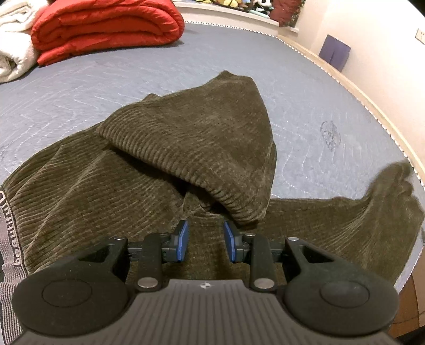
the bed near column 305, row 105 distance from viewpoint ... 51.3 centimeters
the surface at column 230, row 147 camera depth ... 25.4 centimeters
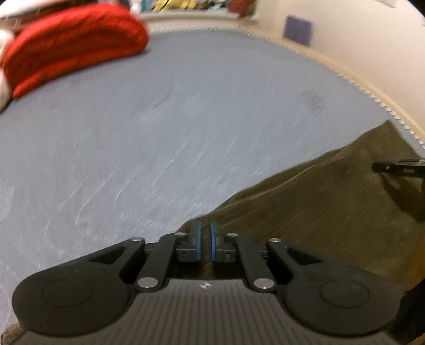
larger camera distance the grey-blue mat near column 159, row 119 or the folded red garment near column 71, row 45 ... the folded red garment
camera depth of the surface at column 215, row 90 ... 38.5 centimeters
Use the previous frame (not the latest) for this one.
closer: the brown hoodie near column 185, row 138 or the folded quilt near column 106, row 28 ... the brown hoodie
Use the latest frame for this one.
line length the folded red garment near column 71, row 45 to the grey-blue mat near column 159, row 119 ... 53.5 centimeters
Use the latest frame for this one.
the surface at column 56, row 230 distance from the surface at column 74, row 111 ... 26.9 centimeters
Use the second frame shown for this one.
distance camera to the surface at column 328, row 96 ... 44.6 centimeters
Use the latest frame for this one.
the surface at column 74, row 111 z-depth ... 32.3 centimeters
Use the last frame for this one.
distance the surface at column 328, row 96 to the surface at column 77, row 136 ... 59.7 centimeters
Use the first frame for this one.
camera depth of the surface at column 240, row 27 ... 107.5 centimeters
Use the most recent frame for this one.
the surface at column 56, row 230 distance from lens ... 17.0 centimeters
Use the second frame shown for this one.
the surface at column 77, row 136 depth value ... 27.2 centimeters
